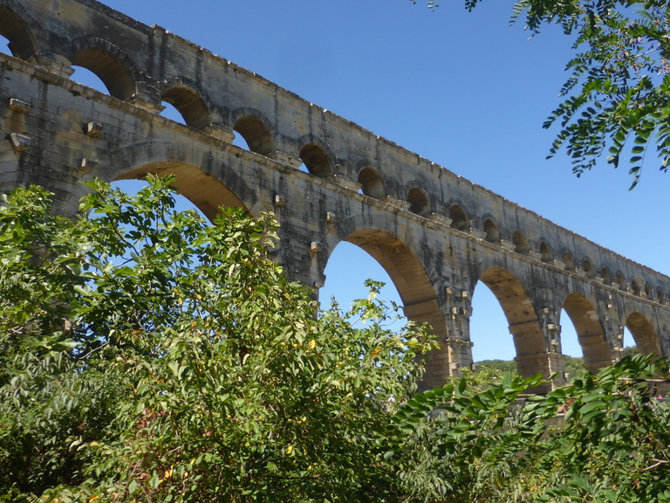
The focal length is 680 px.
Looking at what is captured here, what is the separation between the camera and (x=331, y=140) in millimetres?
14123

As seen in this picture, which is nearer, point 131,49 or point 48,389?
point 48,389

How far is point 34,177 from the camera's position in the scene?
912 cm

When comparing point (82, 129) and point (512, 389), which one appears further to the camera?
point (82, 129)

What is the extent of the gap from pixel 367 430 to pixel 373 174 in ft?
36.7

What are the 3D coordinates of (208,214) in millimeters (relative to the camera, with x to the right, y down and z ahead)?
(-2237, -657, 12089)

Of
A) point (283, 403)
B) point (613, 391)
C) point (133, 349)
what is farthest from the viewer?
point (133, 349)

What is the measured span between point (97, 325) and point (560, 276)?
1690cm

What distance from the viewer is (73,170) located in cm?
958

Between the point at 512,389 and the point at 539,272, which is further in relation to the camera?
the point at 539,272

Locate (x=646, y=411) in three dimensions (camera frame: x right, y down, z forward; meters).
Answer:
(1.21, 0.62, 2.66)

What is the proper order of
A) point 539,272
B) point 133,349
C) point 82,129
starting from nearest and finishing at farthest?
point 133,349 → point 82,129 → point 539,272

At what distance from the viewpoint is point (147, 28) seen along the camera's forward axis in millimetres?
11212

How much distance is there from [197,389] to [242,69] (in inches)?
384

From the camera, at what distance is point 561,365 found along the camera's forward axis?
18.3 metres

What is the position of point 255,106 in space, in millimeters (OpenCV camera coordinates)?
(-1483, -2702, 12651)

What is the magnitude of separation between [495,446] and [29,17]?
915 centimetres

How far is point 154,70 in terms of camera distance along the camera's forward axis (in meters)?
11.2

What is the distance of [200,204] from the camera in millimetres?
11983

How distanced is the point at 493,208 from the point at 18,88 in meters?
12.9

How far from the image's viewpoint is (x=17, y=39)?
9791mm

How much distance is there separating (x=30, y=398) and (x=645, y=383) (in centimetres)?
428

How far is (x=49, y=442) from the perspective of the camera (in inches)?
204
